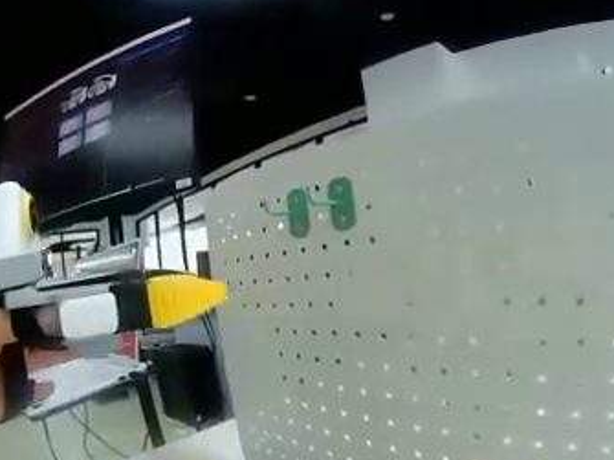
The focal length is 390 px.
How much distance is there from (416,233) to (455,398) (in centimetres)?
12.7

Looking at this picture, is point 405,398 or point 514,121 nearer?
point 514,121

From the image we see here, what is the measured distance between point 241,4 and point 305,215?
2.60 metres

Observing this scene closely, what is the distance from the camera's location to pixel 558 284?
0.20 m

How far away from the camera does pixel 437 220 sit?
26.4 centimetres

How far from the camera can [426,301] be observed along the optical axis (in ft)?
0.89

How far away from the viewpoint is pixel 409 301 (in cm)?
28.0

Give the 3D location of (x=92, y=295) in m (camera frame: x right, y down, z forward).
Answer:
(-0.120, 0.032, 0.190)

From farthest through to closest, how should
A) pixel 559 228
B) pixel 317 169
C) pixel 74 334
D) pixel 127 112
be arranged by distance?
pixel 127 112
pixel 317 169
pixel 559 228
pixel 74 334

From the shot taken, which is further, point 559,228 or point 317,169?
point 317,169

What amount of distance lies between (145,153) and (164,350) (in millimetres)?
2209

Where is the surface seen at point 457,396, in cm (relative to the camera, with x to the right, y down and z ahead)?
(11.0, 12.1, 25.1)

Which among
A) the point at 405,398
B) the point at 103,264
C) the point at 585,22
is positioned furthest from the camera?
the point at 585,22

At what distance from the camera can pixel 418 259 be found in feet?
0.90

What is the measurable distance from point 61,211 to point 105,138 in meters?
0.18

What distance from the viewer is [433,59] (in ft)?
8.78

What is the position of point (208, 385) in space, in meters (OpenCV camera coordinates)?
(-0.693, 1.039, 2.437)

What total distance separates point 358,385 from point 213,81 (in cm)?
351.0

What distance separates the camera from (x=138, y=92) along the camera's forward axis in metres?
0.67

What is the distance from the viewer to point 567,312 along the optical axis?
199 millimetres

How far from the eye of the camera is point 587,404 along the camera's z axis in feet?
0.60

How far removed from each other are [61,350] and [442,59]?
302.3cm

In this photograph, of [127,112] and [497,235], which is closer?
[497,235]
